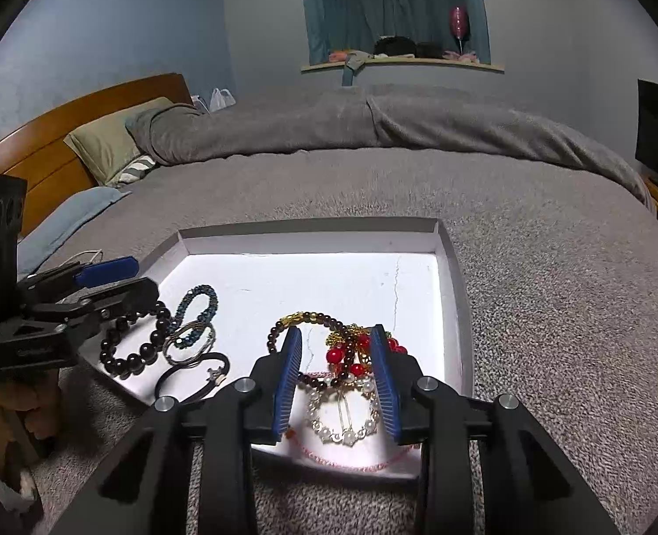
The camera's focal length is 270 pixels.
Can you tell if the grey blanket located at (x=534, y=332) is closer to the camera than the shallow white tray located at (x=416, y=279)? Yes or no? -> yes
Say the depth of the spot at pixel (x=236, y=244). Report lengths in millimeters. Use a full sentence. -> The distance between the lens and the spot at pixel (x=236, y=244) is 277 mm.
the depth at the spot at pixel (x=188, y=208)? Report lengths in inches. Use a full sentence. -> The camera sees the spot at pixel (x=188, y=208) at a depth of 18.0 in.
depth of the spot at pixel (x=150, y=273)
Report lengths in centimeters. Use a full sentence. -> The camera is separated from the spot at pixel (x=150, y=273) by 25.2 cm.
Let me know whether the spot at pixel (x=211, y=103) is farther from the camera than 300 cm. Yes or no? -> no
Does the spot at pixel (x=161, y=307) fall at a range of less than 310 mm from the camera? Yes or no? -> yes
